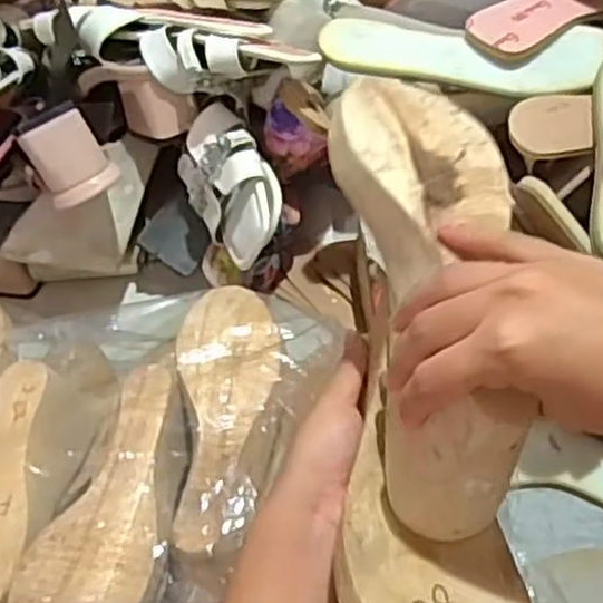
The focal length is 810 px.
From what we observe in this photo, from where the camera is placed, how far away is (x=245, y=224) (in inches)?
25.82

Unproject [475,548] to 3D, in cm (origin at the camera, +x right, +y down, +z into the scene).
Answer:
(8.0, 11.4, 36.0)

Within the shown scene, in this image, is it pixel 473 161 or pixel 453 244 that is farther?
pixel 473 161

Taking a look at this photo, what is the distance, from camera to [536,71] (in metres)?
0.641

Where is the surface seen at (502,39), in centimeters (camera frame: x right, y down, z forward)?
(16.0, -20.8, 63.6)

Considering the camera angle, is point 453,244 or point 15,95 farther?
point 15,95

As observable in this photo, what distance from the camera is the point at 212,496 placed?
52.0cm

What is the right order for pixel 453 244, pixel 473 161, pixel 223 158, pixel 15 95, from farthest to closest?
pixel 15 95 → pixel 223 158 → pixel 473 161 → pixel 453 244

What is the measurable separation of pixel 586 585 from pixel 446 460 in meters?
0.321

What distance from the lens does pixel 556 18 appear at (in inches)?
26.38

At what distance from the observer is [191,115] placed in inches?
26.58

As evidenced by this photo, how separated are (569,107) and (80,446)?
44.8 centimetres

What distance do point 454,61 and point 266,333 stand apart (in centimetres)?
26.7

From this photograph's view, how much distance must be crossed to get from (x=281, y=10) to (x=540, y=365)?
481mm

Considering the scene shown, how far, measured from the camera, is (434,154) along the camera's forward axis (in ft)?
1.245

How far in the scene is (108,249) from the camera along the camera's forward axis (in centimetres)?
72.0

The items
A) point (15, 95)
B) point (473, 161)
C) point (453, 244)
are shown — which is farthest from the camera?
point (15, 95)

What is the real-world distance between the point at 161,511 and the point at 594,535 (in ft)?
1.070

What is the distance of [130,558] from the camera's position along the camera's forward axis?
1.672 feet

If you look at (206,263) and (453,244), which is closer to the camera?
(453,244)

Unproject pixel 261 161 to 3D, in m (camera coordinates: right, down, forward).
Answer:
(-0.030, -0.111, 0.656)

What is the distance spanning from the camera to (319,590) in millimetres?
372

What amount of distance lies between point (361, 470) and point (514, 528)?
28.5cm
